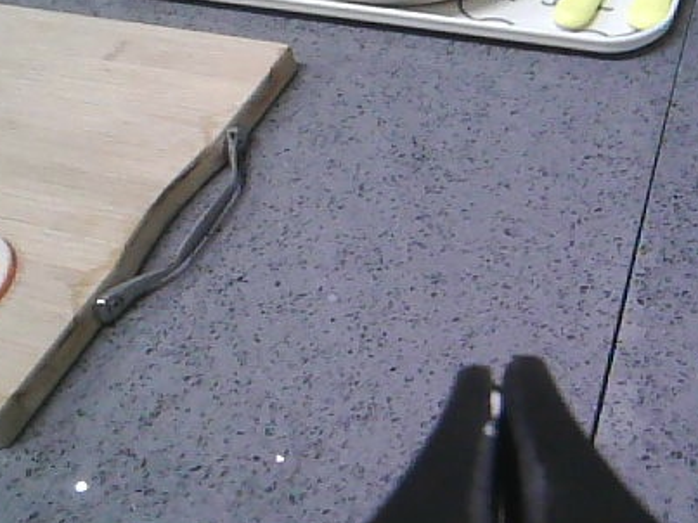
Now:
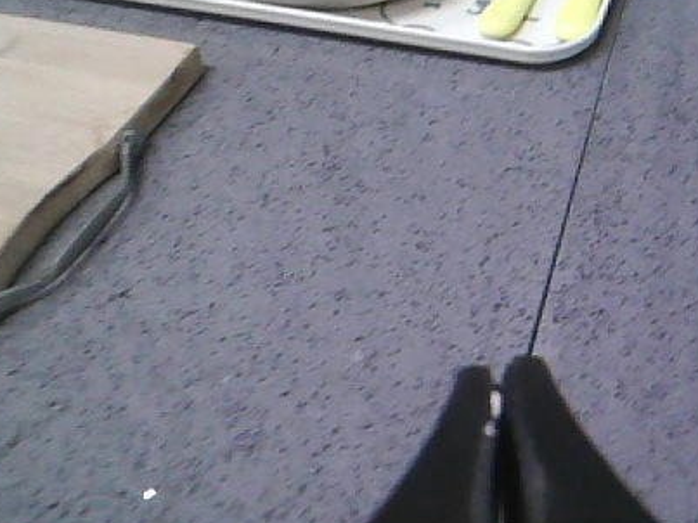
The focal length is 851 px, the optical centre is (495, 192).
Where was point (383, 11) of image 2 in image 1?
[461, 5]
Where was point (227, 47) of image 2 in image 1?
[317, 45]
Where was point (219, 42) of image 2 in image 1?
[309, 40]
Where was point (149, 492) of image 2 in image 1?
[280, 456]
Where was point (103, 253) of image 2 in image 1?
[218, 242]
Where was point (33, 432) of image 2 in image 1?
[169, 405]
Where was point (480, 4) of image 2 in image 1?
out of view
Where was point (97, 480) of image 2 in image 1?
[229, 448]
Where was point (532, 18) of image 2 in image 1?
[606, 7]
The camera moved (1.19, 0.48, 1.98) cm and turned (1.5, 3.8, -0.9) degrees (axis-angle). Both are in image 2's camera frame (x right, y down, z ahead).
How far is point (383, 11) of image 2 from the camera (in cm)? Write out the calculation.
In image 1: (461, 5)
Lens distortion: small
With the camera's turn undone = (461, 5) rotated by (-1.5, -3.8, 0.9) degrees = (407, 26)
Shift in x = 407 - 383 = 24 px
Pixels from centre = 407 - 495 = -88 px
Depth = (focal length × move right - pixels from centre × move ahead) / shift = (851 × 1.19 - (-88) × 1.98) / 24 = (1012.69 - (-174.24)) / 24 = 1186.93 / 24 = 49.5 cm
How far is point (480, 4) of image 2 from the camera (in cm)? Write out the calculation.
In image 1: out of view, so can't triangulate
Estimated depth ≈ 48.7 cm
